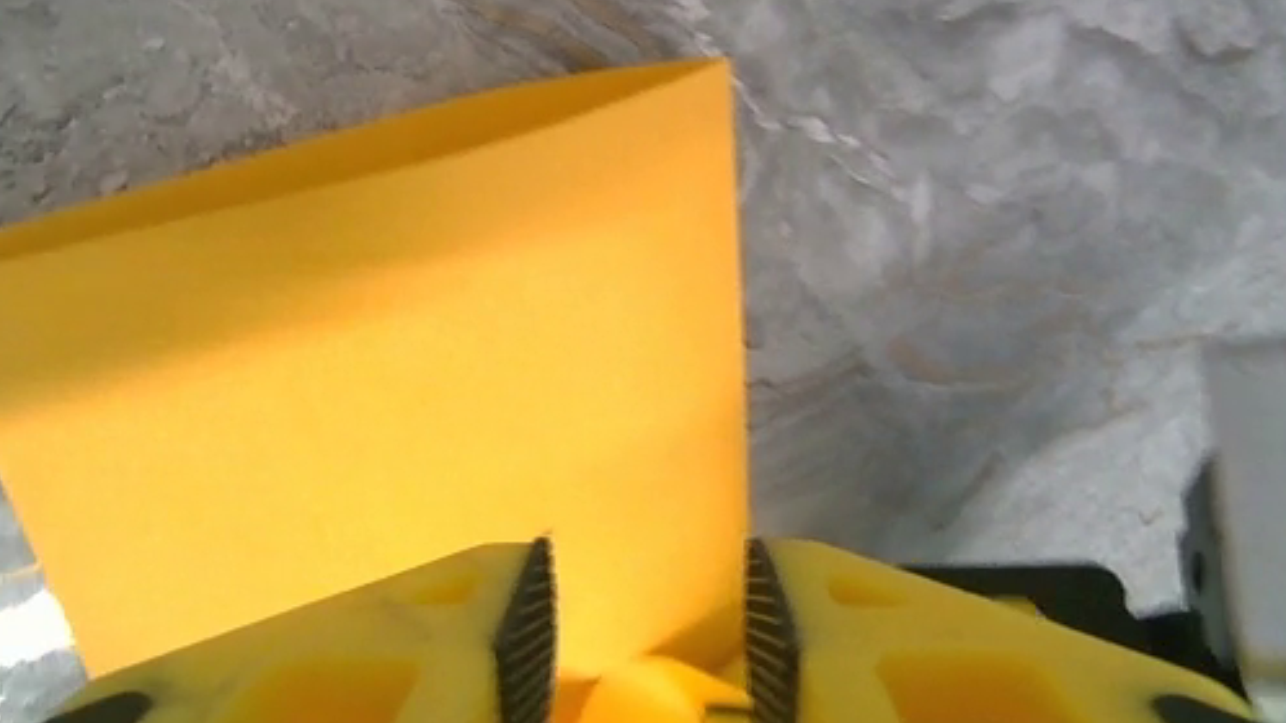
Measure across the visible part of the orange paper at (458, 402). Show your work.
Real size ≈ 9.8 cm
Edge pixels: (13, 505), (740, 337)
Size in pixels = √((740 − 13)² + (505 − 337)²) = 746 px
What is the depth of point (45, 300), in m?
0.106
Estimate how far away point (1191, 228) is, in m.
0.249
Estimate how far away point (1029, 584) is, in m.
0.160
